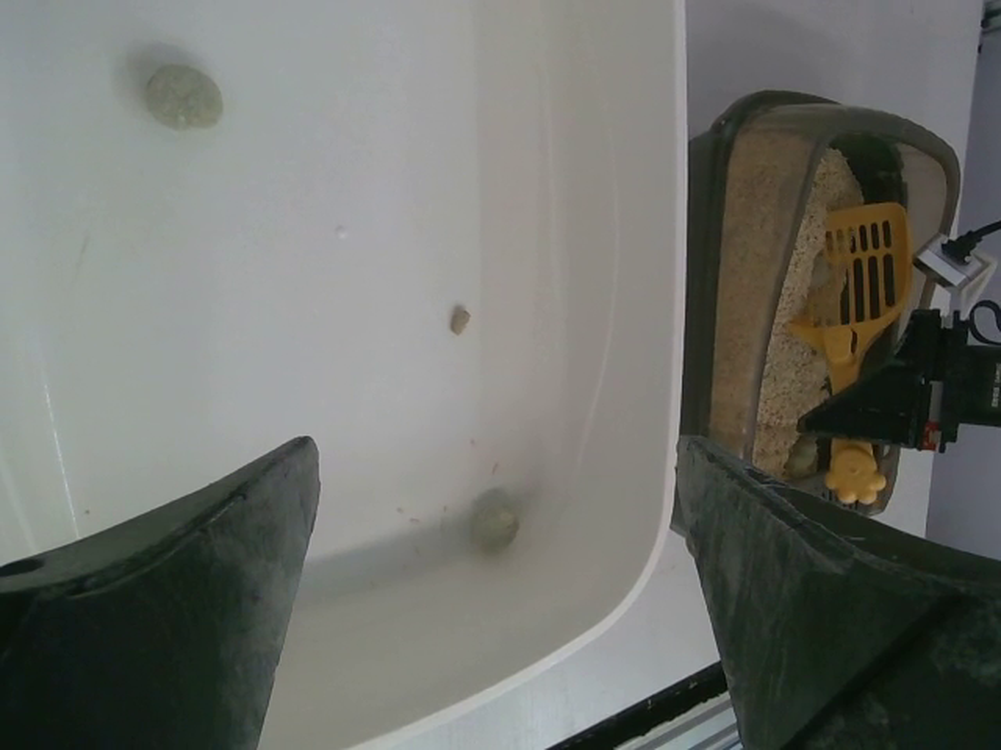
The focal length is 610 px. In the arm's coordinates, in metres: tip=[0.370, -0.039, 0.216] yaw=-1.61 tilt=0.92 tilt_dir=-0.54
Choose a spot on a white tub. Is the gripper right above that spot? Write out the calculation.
White tub: at (227, 289)
Going straight down, the gripper lands at: (294, 378)
Error right in the picture: about -0.031 m
Error up in the picture: about 0.046 m
Picture right, in the arm's axes = (cos(yaw), sin(yaw)) = (cos(-1.61), sin(-1.61)) = (-0.039, -0.999)
Picture up, in the arm's axes = (-sin(yaw), cos(yaw)) = (0.999, -0.039)
Move = error right * picture right + error up * picture up = -0.031 * (-0.039, -0.999) + 0.046 * (0.999, -0.039) = (0.047, 0.029) m
Goal = tip + move = (0.370, -0.039) + (0.047, 0.029) = (0.417, -0.010) m
Length of the move = sqrt(0.047^2 + 0.029^2) = 0.055 m
Lined up (within 0.02 m)? 0.055 >= 0.02, so no
